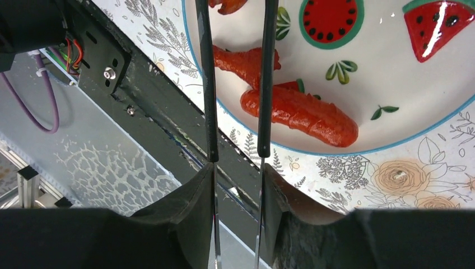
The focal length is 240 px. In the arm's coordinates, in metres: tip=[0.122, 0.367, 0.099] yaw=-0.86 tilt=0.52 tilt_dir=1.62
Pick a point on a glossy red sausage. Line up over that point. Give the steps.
Glossy red sausage: pixel (312, 116)
Where the gripper would land: (270, 123)
Offset right in the image: about 0.032 m
Offset up in the image: about 0.014 m
Image right, in the arm's axes = (cos(yaw), sin(yaw)) = (cos(-0.86), sin(-0.86)) = (0.652, -0.758)
Image up, in the arm's axes = (-sin(yaw), cos(yaw)) = (0.758, 0.652)
Move = offset right * image right + offset up * image up = 0.032 * (0.652, -0.758) + 0.014 * (0.758, 0.652) = (0.031, -0.015) m
Goal = tip + move = (0.122, 0.367) + (0.031, -0.015) = (0.153, 0.352) m
Distance to move = sqrt(0.031^2 + (-0.015)^2) = 0.034 m
Already lined up (within 0.02 m)? 0.034 >= 0.02, so no
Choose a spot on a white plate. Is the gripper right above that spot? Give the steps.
White plate: pixel (428, 88)
Where the gripper would land: (270, 123)
Offset right in the image: about 0.100 m
Offset up in the image: about 0.037 m
Image right, in the arm's axes = (cos(yaw), sin(yaw)) = (cos(-0.86), sin(-0.86)) = (0.652, -0.758)
Image up, in the arm's axes = (-sin(yaw), cos(yaw)) = (0.758, 0.652)
Move = offset right * image right + offset up * image up = 0.100 * (0.652, -0.758) + 0.037 * (0.758, 0.652) = (0.093, -0.052) m
Goal = tip + move = (0.122, 0.367) + (0.093, -0.052) = (0.215, 0.315) m
Distance to move = sqrt(0.093^2 + (-0.052)^2) = 0.107 m
Lined up (within 0.02 m)? 0.107 >= 0.02, so no
